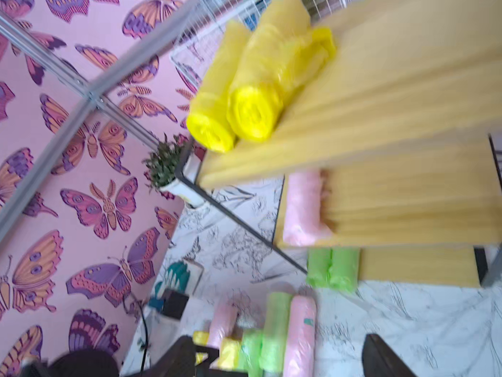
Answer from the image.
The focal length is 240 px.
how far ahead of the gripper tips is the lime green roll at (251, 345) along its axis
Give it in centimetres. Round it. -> 25 centimetres
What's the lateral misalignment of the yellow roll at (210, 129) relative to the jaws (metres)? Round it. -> left: 0.07 metres
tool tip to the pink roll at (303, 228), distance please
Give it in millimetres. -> 233 millimetres
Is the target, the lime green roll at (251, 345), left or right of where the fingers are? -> left
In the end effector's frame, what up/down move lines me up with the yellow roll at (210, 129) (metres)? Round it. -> up: 0.05 metres
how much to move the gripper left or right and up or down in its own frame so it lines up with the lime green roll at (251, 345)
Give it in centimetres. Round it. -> left: 5 centimetres, down: 34 centimetres
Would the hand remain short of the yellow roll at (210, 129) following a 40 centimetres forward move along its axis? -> no
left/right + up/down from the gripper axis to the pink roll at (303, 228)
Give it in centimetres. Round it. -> right: 3 centimetres, down: 8 centimetres
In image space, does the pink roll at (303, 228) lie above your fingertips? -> yes
